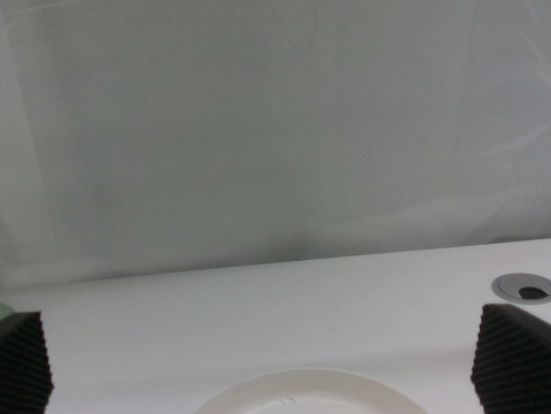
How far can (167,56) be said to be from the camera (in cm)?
54.6

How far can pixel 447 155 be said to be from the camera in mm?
618

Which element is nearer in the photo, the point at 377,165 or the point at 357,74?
the point at 357,74

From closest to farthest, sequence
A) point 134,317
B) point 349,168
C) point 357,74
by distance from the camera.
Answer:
1. point 134,317
2. point 357,74
3. point 349,168

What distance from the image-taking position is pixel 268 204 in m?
0.62

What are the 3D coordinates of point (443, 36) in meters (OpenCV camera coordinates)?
(0.177, -0.180, 0.568)

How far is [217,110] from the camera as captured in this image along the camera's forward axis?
0.57 m

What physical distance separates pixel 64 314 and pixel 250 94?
12.49 inches

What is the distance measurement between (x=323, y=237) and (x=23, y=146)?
1.196 ft

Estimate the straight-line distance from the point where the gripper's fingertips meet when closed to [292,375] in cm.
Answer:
29.7

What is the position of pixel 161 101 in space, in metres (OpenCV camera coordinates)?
(-0.125, -0.115, 0.563)

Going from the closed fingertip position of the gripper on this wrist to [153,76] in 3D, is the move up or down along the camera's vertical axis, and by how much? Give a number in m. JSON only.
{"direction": "up", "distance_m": 0.173}

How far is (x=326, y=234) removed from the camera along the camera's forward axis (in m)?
0.64

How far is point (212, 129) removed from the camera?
579mm

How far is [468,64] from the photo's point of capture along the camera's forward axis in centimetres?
58.3

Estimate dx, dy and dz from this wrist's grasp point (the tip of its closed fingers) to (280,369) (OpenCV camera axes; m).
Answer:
(0.005, 0.093, 0.283)

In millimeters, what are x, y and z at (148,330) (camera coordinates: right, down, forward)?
(-127, 123, 510)

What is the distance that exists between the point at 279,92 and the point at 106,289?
30.5 centimetres

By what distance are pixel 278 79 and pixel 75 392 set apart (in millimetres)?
368

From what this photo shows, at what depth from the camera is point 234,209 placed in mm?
617

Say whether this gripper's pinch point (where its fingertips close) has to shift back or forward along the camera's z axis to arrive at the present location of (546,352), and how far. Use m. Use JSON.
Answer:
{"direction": "back", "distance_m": 0.022}

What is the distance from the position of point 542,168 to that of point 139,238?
1.593 feet

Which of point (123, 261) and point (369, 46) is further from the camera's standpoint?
point (123, 261)

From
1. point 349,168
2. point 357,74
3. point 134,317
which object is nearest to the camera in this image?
point 134,317

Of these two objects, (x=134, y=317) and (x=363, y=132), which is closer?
(x=134, y=317)

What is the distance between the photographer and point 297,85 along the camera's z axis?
570 mm

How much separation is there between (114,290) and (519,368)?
55.1cm
